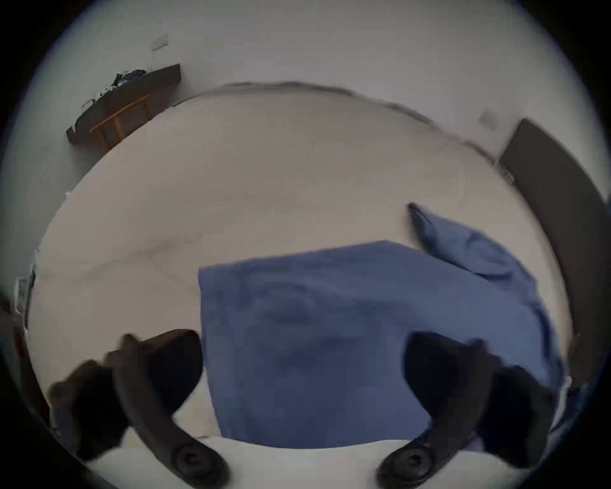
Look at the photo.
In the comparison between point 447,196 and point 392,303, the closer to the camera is point 392,303.
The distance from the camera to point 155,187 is 7.9 in.
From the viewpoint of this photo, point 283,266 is 6.0 in away.
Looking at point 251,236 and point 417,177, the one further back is point 417,177.
